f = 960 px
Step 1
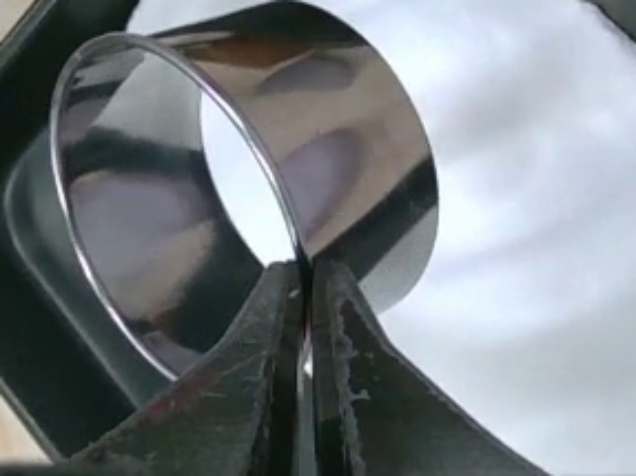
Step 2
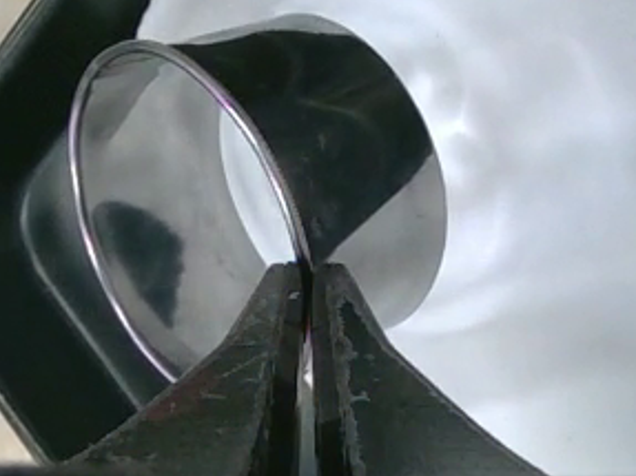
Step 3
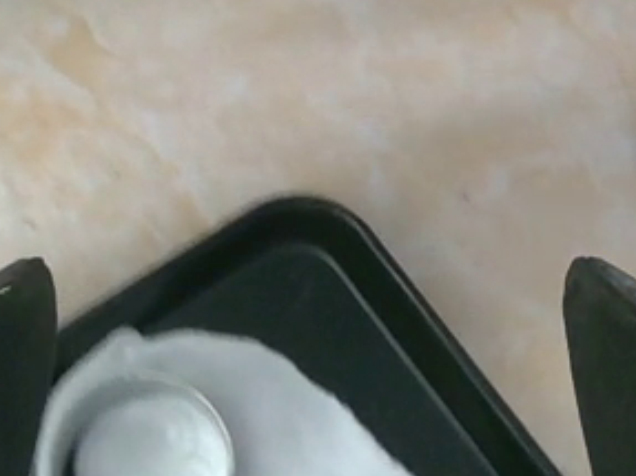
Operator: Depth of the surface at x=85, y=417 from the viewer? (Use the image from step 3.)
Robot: From the lens, the surface at x=85, y=417 is about 0.405 m away.
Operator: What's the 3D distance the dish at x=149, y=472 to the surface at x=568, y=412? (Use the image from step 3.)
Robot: The dish at x=149, y=472 and the surface at x=568, y=412 are 0.182 m apart.
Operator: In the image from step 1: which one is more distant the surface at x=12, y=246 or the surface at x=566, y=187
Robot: Comparing the surface at x=566, y=187 and the surface at x=12, y=246, the more distant object is the surface at x=12, y=246.
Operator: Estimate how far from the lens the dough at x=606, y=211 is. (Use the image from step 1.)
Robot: Along the camera's viewing axis, the dough at x=606, y=211 is 0.219 m out.
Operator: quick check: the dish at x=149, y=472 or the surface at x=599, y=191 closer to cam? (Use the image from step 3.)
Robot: Of the surface at x=599, y=191 and the dish at x=149, y=472, the one nearer the lens is the dish at x=149, y=472.
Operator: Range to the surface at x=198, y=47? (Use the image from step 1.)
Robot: The camera sees the surface at x=198, y=47 at a depth of 0.159 m.
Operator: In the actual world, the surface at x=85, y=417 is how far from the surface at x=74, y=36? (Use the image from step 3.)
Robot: As the crow flies, the surface at x=85, y=417 to the surface at x=74, y=36 is 0.188 m.
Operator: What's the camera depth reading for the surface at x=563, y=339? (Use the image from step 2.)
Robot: Measured from the camera, the surface at x=563, y=339 is 0.193 m away.
